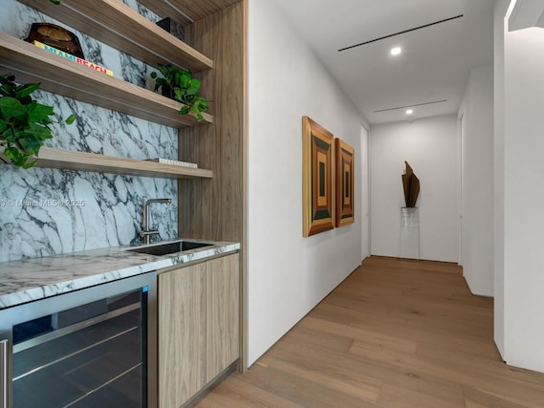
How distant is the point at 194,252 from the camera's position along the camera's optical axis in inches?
58.5

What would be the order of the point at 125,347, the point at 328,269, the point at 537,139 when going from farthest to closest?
1. the point at 328,269
2. the point at 537,139
3. the point at 125,347

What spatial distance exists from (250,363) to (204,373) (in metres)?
0.44

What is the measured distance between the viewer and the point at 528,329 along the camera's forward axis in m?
1.92

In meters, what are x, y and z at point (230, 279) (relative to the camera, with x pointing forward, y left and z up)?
(1.76, 0.26, -0.47)

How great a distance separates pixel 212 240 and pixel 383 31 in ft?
7.79

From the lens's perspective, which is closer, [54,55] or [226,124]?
[54,55]

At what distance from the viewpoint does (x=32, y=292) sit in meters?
0.85

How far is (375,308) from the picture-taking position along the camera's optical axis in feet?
9.83

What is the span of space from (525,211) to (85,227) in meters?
2.69

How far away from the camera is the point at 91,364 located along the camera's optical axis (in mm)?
1065

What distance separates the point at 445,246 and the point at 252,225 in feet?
15.3

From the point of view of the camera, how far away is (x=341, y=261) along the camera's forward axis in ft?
12.7

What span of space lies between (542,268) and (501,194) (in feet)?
1.71

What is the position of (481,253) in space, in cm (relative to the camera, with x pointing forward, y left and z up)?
(337, -247, -59)

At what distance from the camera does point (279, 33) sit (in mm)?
2261

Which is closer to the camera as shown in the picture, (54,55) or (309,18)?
(54,55)

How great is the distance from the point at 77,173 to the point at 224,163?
32.4 inches

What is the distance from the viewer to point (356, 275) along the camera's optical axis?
4287 millimetres

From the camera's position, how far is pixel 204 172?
183 cm

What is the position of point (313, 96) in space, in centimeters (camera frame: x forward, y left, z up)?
(293, -42, 112)

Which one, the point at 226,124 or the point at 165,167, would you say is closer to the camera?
the point at 165,167

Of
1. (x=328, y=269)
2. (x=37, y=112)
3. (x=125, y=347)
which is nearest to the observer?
(x=37, y=112)
